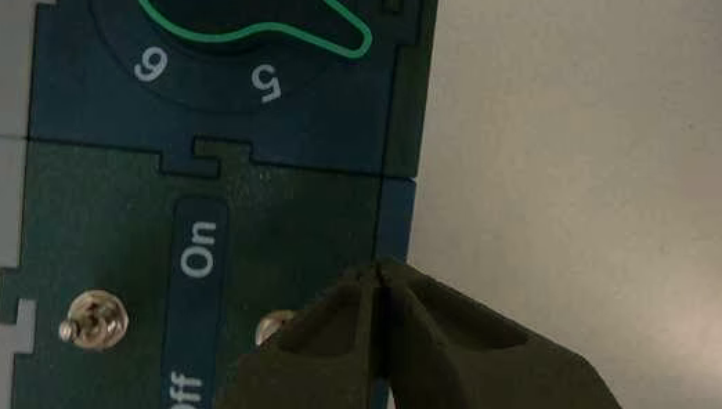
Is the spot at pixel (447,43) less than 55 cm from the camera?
yes
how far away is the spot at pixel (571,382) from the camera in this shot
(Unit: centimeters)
It's 7.9 cm away.
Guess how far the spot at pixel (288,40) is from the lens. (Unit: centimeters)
I'd estimate 16.3 cm.
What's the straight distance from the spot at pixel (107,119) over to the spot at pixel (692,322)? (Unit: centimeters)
Best guess: 27.0 cm.
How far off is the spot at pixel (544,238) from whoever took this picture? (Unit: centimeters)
Roughly 27.2 cm.
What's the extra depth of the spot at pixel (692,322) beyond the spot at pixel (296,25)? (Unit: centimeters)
14.5 cm, approximately.
